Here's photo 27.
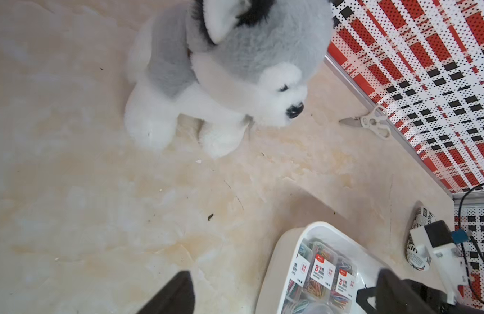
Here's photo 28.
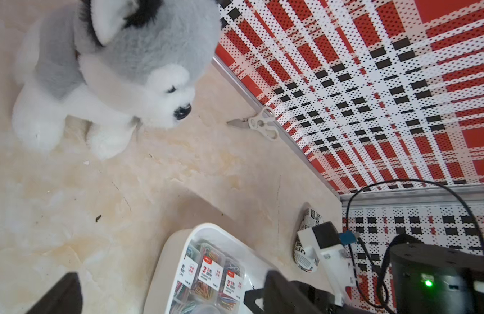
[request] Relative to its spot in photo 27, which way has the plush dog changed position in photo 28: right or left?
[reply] left
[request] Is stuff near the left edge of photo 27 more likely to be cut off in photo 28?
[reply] yes
